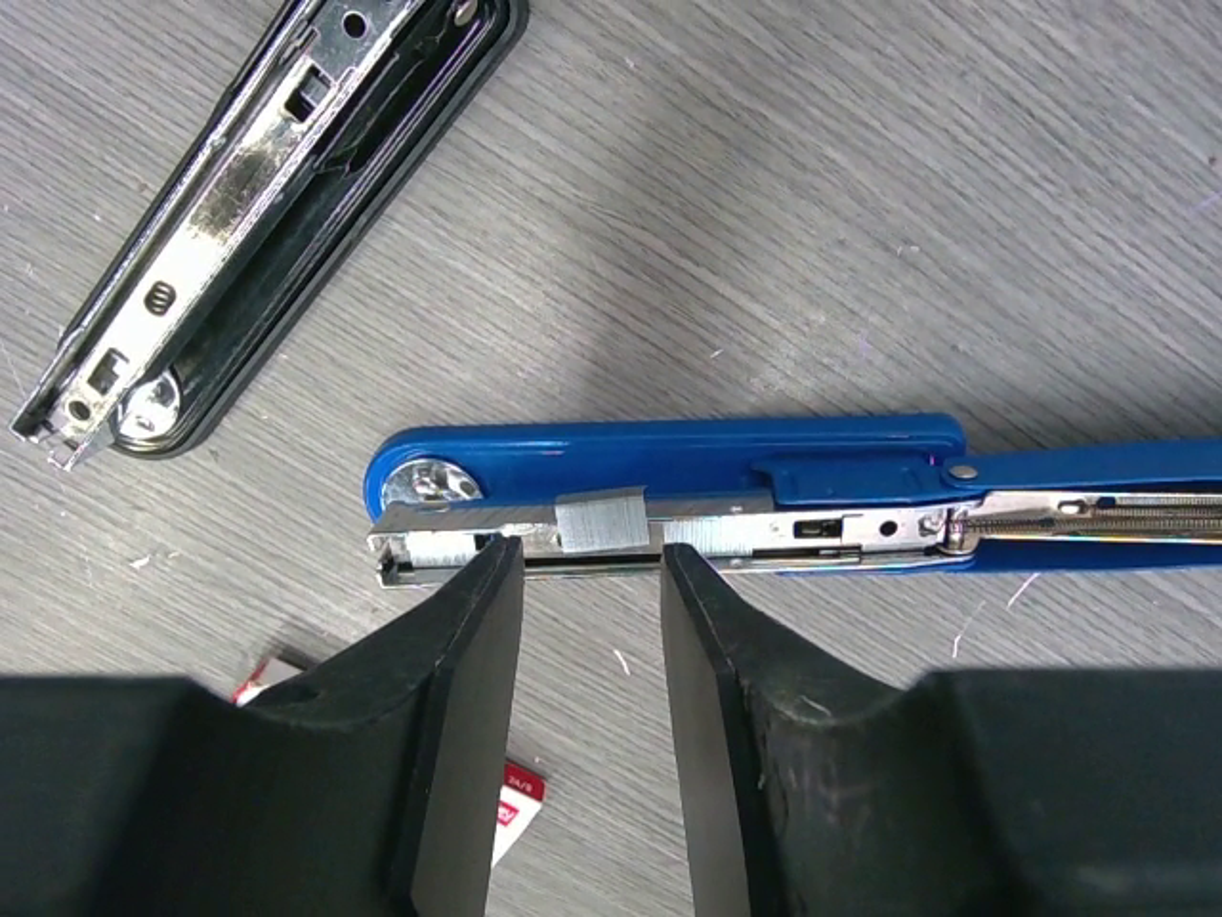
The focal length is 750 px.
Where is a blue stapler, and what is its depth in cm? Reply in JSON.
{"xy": [804, 495], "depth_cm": 16.6}
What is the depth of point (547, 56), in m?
0.157
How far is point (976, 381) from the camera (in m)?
0.177
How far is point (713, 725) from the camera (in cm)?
7.7
